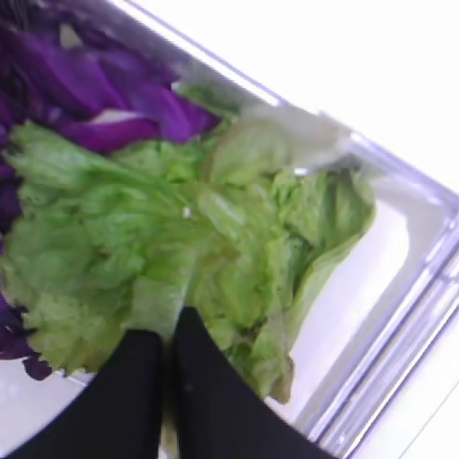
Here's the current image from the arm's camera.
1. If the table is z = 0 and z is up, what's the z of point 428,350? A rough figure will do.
Approx. 0 inches
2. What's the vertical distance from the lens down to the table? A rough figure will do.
Approx. 7 inches
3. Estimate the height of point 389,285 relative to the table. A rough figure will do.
Approx. 0 inches
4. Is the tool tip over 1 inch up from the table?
Yes
